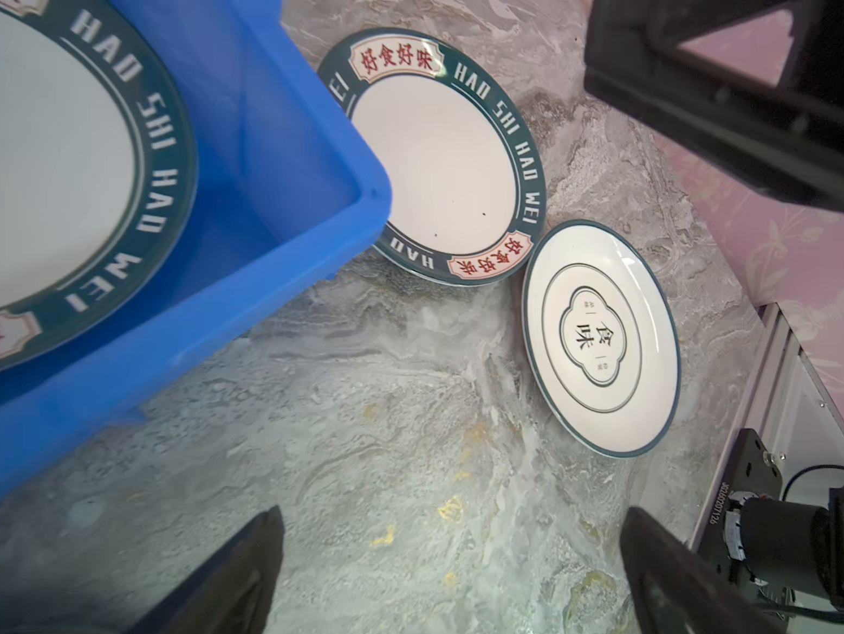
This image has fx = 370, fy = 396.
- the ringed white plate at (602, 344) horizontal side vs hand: right
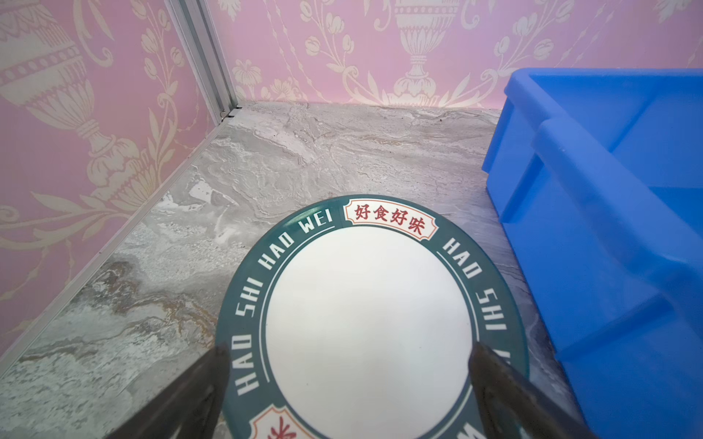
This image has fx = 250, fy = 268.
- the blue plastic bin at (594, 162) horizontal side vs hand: right
